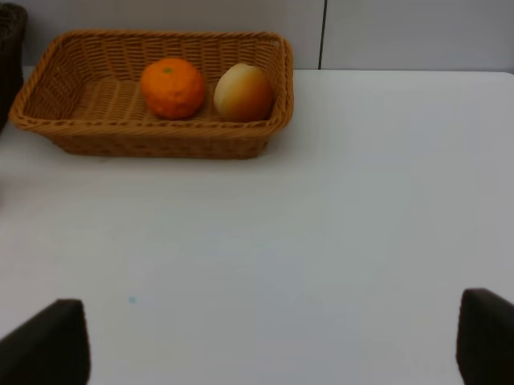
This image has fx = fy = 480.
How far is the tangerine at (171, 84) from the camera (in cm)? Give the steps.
True size ≈ 7.3 cm
Edges: (160, 59), (187, 116)
Size in pixels = sqrt((187 - 160)^2 + (116 - 59)^2) = 63 px
Distance = focal length * true size / size in pixels = 480 * 7.3 / 63 = 55.6 cm
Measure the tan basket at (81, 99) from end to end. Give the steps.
True size ≈ 29.9 cm
Edges: (20, 92), (293, 96)
Size in pixels = sqrt((293 - 20)^2 + (96 - 92)^2) = 273 px
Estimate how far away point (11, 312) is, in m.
0.424
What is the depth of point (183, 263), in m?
0.459
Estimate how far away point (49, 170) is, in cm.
54.9
